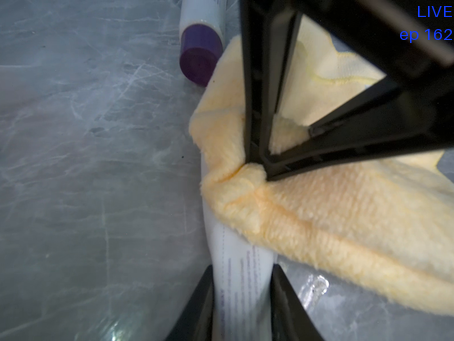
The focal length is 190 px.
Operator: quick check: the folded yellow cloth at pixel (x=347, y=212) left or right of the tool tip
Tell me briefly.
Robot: Right!
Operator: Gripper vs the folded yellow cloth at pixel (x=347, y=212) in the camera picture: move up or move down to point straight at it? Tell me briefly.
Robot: In the picture, up.
